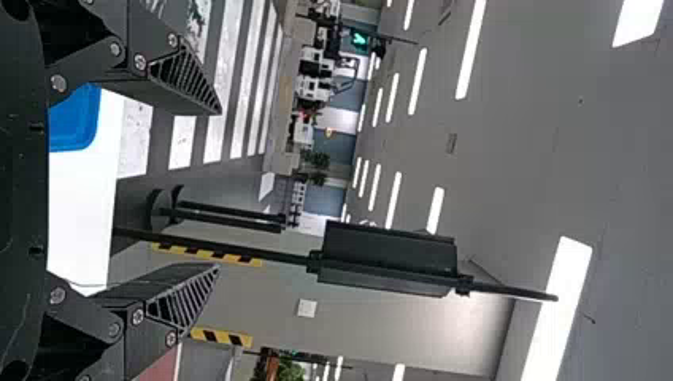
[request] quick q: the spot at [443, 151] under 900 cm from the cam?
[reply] yes
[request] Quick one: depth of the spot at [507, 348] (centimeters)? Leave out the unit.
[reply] 253.1
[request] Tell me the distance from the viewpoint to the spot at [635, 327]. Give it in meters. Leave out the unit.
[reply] 1.608
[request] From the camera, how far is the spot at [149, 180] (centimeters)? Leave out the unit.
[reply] 222.8
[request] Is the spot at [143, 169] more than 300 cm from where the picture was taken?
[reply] no
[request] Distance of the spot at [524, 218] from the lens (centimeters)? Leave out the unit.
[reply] 261.6
